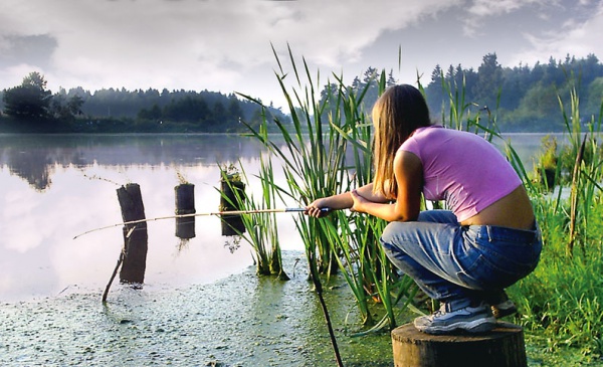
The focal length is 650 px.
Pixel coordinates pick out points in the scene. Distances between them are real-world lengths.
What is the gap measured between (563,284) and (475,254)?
1236 millimetres

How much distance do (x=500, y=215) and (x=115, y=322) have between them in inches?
106

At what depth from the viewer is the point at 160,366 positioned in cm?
308

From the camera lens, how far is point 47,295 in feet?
16.5

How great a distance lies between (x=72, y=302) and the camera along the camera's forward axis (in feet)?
15.1

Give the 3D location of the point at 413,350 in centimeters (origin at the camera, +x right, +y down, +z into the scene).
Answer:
(37, 54, 212)

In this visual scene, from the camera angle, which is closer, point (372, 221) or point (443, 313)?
point (443, 313)

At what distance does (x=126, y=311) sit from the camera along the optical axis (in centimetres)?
425

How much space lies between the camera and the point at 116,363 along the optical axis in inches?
124

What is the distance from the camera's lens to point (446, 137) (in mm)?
2150

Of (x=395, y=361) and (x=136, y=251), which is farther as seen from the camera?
(x=136, y=251)

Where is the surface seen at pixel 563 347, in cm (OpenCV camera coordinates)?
(118, 74, 294)

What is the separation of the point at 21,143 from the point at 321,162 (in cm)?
4840

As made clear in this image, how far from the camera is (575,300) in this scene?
2898 mm

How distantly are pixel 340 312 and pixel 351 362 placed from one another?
87 centimetres

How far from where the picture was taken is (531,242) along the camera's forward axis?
6.92ft

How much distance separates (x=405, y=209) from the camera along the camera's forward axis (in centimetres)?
222

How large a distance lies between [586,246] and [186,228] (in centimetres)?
627

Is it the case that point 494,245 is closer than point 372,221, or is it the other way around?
point 494,245

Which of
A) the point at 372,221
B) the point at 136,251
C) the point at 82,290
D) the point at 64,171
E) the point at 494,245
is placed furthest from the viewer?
the point at 64,171

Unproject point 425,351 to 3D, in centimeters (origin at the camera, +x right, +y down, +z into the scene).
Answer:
(40, 54, 210)

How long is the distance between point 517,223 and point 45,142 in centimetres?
5071

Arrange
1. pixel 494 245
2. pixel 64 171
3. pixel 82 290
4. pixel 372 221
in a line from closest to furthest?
1. pixel 494 245
2. pixel 372 221
3. pixel 82 290
4. pixel 64 171
